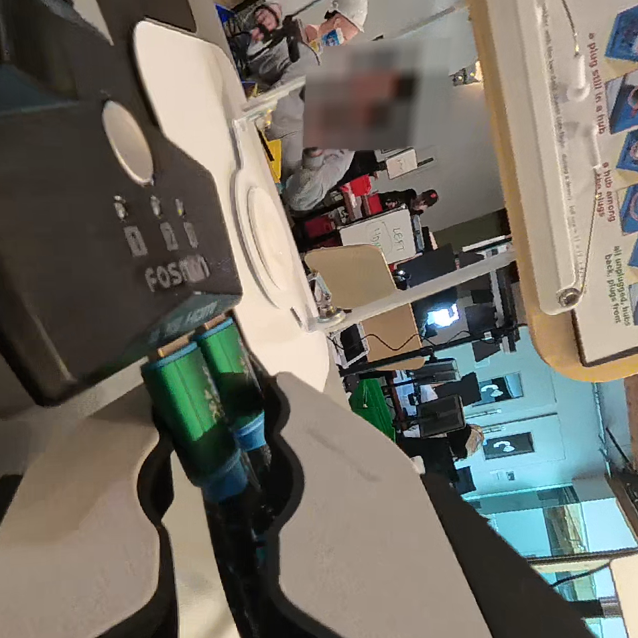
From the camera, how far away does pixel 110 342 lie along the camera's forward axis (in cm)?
7.5

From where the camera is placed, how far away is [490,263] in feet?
1.28

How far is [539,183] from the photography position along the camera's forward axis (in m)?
0.34

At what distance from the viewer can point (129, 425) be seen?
3.95 inches

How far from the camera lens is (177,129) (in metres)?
0.26

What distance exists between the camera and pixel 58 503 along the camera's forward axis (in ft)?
0.26
